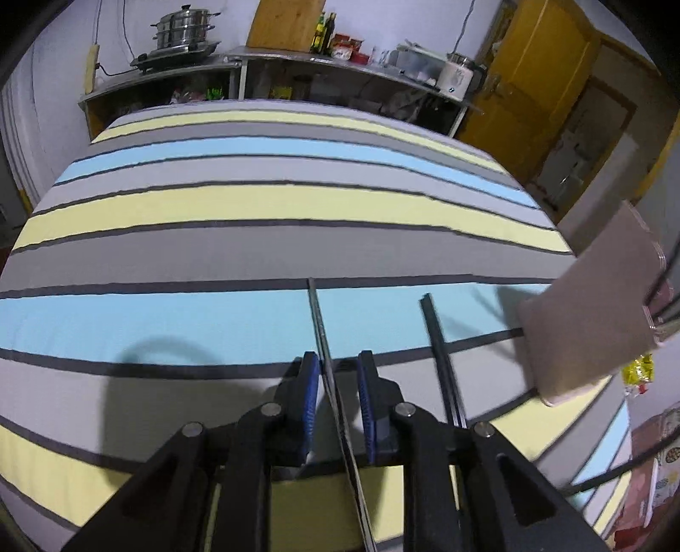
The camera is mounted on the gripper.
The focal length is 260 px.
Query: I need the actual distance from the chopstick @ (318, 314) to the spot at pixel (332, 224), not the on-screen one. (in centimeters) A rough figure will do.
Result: ~7 centimeters
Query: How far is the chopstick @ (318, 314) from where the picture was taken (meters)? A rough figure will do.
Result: Depth: 0.14 meters.
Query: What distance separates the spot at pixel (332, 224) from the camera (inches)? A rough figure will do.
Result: Close to 7 inches.
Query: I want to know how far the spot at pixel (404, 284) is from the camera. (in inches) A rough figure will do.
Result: Estimated at 7 inches.
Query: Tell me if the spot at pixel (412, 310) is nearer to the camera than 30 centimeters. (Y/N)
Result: Y
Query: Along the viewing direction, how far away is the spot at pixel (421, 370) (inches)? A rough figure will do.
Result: That's 5 inches.
